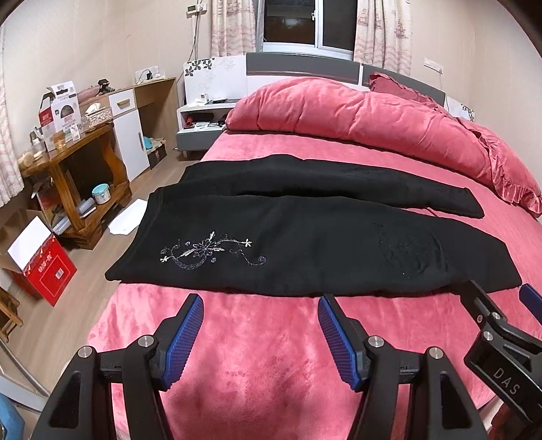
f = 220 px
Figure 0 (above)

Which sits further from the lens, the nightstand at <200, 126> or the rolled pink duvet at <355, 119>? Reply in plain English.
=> The nightstand, I'd say.
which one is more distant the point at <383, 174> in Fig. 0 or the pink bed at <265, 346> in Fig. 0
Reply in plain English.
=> The point at <383, 174> in Fig. 0 is further.
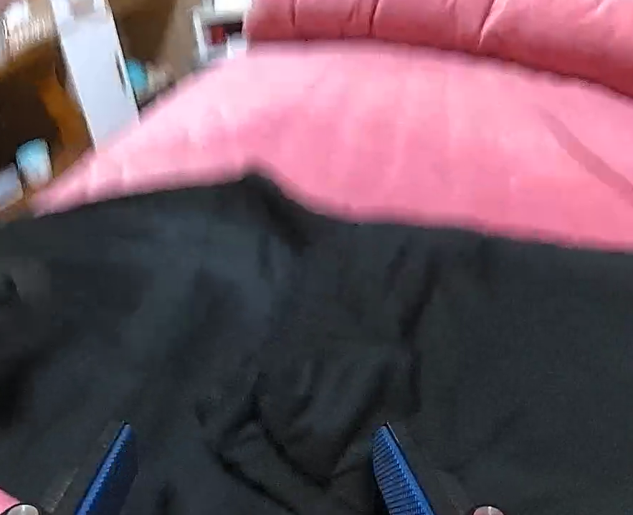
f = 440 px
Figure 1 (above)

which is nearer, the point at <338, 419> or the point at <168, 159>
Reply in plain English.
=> The point at <338, 419> is closest.
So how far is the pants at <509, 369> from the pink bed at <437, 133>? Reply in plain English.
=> Estimated: 269 mm.
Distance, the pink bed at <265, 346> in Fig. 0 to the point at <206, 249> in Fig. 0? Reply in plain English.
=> I'd say 153 mm.
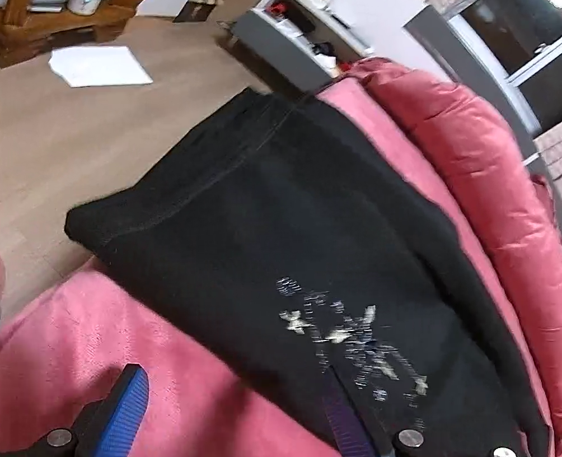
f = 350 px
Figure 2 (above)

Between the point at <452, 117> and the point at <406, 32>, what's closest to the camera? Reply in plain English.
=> Going with the point at <452, 117>.
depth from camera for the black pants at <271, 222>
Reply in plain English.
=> Depth: 204 mm.
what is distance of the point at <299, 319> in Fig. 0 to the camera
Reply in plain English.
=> Roughly 236 mm.
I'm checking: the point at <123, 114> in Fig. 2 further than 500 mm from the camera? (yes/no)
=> Yes
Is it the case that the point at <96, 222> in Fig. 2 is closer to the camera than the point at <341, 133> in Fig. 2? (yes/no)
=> Yes
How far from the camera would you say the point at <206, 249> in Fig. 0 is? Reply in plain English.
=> The camera is 296 mm from the point at <206, 249> in Fig. 0.
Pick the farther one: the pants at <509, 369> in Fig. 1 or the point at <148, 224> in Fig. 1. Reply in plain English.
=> I think the point at <148, 224> in Fig. 1.
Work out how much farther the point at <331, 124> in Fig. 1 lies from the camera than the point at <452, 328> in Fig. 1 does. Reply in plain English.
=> The point at <331, 124> in Fig. 1 is 215 mm farther back.
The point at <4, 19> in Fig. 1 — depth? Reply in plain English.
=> It's about 952 mm away.
